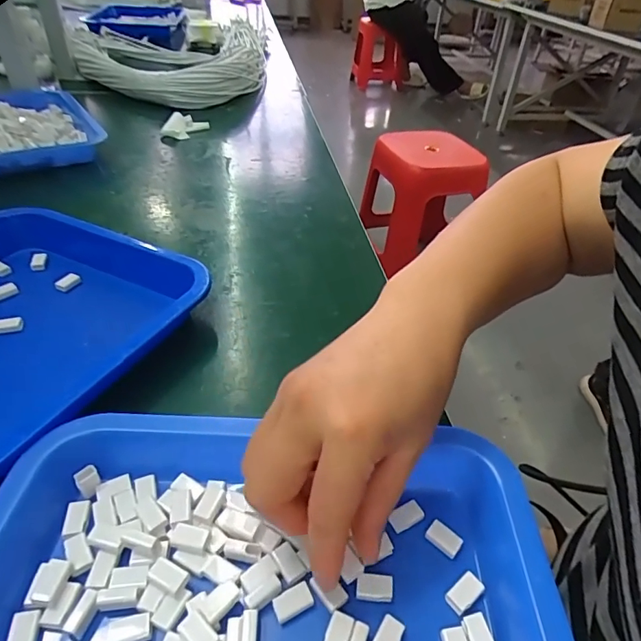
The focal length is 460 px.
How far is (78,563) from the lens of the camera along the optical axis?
232 mm

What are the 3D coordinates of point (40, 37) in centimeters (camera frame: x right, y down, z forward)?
(-50.3, -51.0, 84.6)

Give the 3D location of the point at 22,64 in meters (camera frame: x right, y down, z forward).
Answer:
(-0.500, -0.431, 0.794)

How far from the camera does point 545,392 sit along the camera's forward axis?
130.2cm

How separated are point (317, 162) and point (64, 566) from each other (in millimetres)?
531

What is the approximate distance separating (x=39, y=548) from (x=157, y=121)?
0.675m

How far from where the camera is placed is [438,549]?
0.243 m

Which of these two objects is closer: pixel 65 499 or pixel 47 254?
pixel 65 499

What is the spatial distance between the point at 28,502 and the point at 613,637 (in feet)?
0.946

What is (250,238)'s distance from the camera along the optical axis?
1.590ft

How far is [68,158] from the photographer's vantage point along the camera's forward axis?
590 millimetres

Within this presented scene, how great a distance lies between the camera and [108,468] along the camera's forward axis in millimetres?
266

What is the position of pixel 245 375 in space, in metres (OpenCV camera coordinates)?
(-0.054, 0.040, 0.341)

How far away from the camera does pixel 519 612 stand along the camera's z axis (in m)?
0.222

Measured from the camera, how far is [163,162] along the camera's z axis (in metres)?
0.622

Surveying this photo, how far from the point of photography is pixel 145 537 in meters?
0.233

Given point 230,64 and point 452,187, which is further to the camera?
point 452,187

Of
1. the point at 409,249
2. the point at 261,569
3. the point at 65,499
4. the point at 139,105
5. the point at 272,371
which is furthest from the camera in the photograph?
the point at 409,249

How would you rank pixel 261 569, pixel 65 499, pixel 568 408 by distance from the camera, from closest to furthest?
pixel 261 569 → pixel 65 499 → pixel 568 408

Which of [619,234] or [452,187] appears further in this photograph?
[452,187]

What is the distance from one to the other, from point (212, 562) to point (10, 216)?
1.184 feet

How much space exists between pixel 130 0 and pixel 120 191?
149.0cm

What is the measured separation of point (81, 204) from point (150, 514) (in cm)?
41.2
